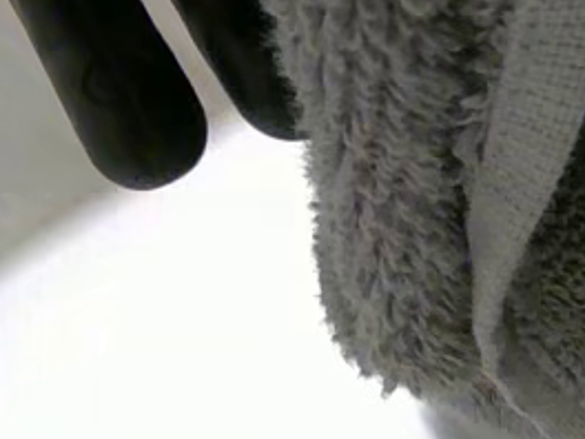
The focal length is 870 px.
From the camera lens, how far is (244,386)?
1.473ft

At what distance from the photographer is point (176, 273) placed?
0.575 m

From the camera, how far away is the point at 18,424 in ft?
1.694

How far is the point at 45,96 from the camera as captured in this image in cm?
67.6

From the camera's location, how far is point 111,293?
593 mm

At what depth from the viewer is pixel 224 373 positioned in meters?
0.466

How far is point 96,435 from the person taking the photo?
1.556ft

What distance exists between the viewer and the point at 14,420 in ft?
1.713

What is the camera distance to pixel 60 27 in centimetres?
12.2
